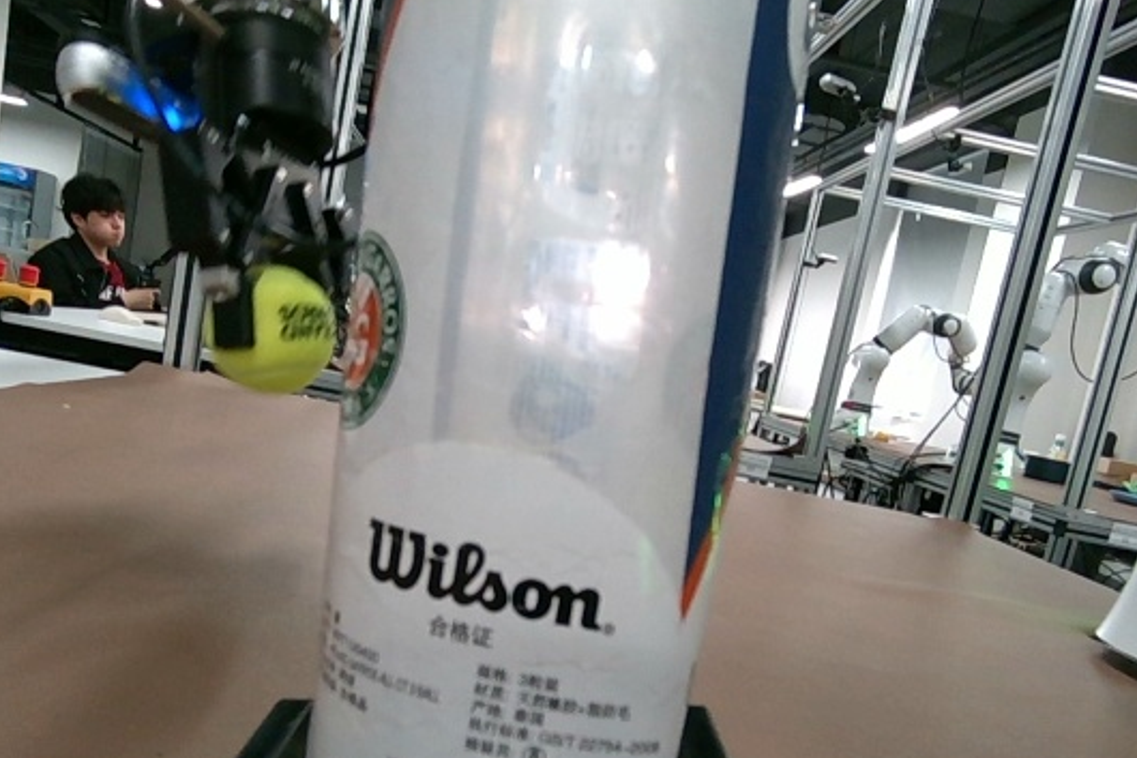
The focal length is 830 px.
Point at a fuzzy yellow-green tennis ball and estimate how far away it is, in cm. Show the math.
Location: (294, 318)
Opposite edges: (225, 374), (323, 291)
Apparent size = √((323 - 225)² + (374 - 291)²) = 128 px
True size ≈ 6.1 cm
Depth = focal length · true size / apparent size = 830 · 6.1 / 128 = 39.6 cm
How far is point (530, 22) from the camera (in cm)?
10.8
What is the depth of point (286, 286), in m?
0.387
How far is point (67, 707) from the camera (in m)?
0.270
